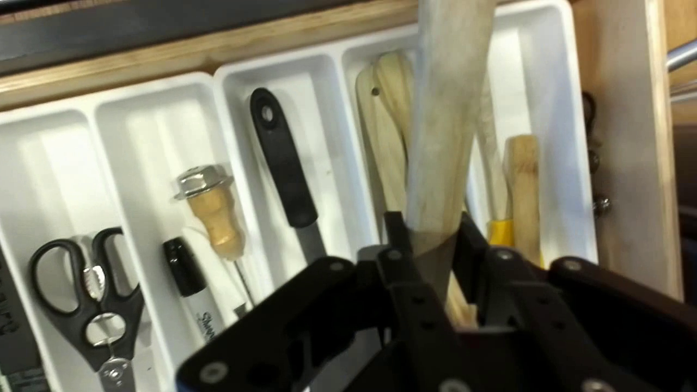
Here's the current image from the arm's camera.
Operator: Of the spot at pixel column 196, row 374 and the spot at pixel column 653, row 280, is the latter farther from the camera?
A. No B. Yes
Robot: B
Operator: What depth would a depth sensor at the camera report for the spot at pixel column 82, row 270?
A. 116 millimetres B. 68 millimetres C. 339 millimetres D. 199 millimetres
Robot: C
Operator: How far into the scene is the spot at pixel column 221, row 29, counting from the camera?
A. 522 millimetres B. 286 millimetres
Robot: B
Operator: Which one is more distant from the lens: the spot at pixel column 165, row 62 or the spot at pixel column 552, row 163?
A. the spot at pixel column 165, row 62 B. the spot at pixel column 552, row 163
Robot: B
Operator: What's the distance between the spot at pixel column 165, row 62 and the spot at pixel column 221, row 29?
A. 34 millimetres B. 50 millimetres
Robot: B
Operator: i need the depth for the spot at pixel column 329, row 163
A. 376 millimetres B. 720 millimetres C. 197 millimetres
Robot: A
